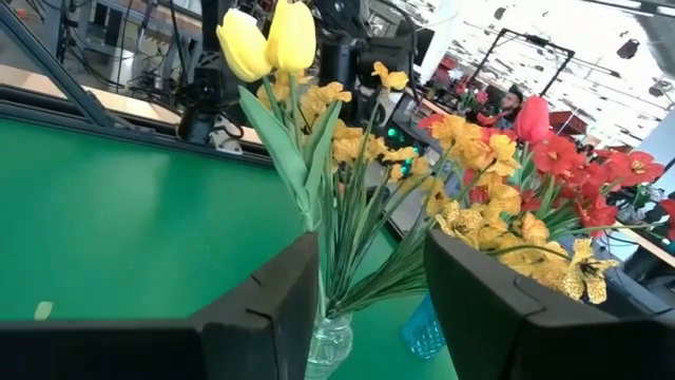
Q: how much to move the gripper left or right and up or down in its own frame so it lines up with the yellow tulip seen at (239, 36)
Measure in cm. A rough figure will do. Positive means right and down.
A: -8, -7
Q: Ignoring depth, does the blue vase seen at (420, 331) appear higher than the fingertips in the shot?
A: no
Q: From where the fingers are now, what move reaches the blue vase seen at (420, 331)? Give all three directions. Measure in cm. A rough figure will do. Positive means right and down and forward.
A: 9, 26, 24
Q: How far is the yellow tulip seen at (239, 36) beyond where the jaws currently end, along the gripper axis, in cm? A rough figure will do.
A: 17
